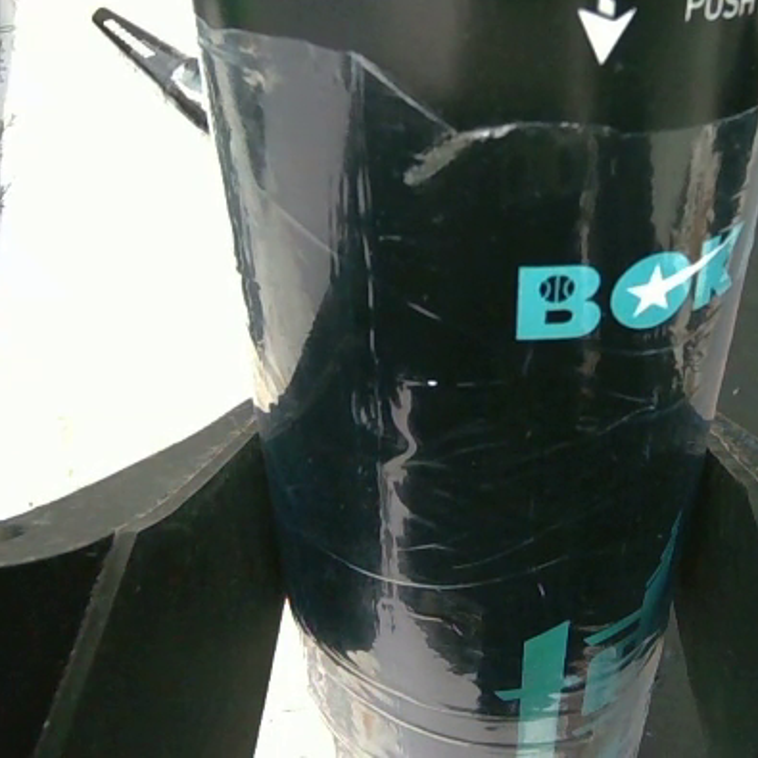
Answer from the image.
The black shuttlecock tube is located 98mm from the end effector's fingertips.
